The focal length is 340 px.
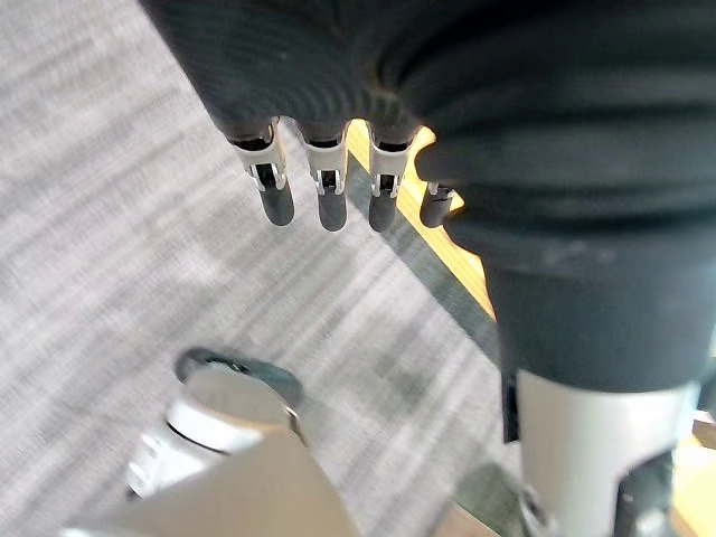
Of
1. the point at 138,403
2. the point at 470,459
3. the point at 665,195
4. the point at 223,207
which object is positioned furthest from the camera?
the point at 470,459

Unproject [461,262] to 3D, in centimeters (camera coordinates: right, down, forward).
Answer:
(13.2, -2.3, 46.9)

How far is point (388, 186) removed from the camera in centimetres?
15.5

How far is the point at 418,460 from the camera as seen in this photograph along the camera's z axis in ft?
1.830

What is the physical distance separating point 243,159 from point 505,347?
11.5cm

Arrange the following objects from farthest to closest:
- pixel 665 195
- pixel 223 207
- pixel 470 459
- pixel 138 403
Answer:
1. pixel 470 459
2. pixel 223 207
3. pixel 138 403
4. pixel 665 195

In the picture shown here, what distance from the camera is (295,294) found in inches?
20.99

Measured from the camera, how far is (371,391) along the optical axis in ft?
1.804

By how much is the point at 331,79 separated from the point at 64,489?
58.1 centimetres

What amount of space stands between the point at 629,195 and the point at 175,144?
23.33 inches

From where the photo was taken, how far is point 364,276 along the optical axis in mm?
575

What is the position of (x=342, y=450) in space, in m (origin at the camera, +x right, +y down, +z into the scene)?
(-0.036, 0.265, 0.522)

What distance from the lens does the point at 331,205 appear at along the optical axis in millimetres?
174

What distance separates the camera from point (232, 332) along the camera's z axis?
496 millimetres

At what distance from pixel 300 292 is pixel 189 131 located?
0.973 ft

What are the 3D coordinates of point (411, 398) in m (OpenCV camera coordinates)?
(0.076, 0.203, 0.569)

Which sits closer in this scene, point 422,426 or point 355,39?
point 355,39

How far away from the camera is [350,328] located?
554 mm

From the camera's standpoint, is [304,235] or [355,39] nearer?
[355,39]

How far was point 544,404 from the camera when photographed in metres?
0.061

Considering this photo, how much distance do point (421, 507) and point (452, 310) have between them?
0.328 m

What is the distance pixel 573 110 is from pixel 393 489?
61.0cm
